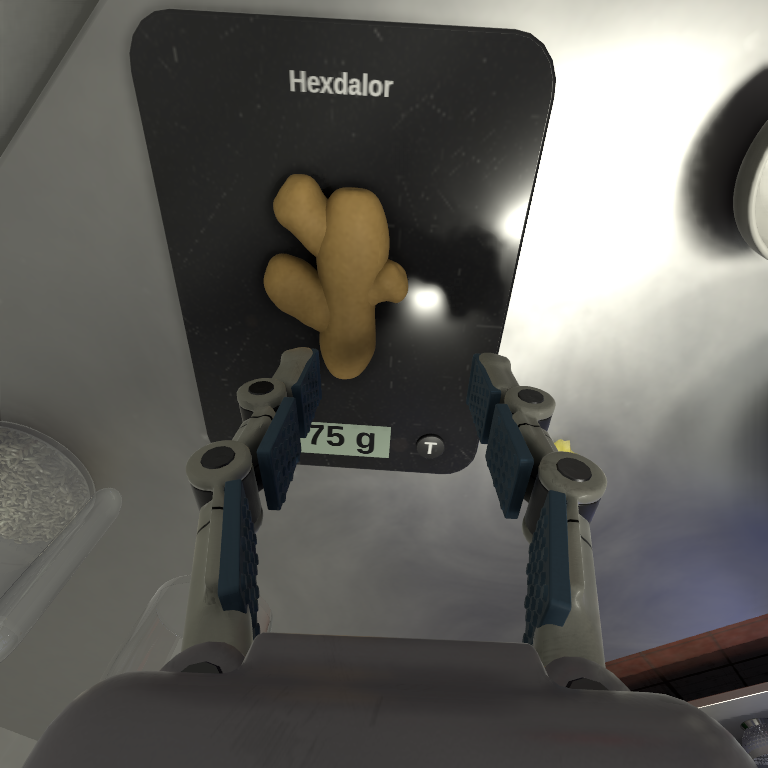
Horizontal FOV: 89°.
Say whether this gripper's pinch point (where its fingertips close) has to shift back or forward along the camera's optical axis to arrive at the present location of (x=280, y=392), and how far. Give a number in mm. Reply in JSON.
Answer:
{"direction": "back", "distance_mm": 20}

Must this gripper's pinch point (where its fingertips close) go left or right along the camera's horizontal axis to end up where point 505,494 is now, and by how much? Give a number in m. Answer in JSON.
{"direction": "right", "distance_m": 0.029}

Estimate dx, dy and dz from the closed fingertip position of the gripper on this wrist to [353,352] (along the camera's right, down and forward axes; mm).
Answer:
(-18, -20, 45)

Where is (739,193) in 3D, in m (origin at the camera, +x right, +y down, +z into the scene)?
(0.150, -0.080, 0.163)

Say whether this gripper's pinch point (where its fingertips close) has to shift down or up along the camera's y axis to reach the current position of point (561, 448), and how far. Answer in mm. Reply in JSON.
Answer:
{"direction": "down", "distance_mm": 37}

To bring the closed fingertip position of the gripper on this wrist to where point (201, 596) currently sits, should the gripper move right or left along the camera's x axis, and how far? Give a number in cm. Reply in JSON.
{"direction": "left", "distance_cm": 3.7}

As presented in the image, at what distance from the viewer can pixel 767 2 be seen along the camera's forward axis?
5.93 inches

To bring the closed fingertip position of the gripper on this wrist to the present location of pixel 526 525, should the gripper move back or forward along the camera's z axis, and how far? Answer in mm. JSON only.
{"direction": "back", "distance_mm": 38}

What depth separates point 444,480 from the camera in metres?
0.277

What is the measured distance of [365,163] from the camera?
16.7cm

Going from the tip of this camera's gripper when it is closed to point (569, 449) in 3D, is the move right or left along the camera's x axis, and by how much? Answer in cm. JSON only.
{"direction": "right", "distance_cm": 11.8}

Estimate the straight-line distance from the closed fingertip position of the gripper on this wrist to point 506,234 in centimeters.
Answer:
9.8

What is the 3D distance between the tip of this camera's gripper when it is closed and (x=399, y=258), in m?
0.079

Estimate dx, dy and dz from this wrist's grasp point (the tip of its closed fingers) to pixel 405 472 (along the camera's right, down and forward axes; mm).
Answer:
(11, 58, 135)

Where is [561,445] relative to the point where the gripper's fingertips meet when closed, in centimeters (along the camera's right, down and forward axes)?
(11.2, 3.5, 11.3)

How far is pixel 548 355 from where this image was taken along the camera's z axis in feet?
0.743

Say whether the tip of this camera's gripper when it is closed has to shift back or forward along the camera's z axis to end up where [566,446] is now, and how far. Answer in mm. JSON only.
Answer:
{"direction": "forward", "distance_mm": 114}
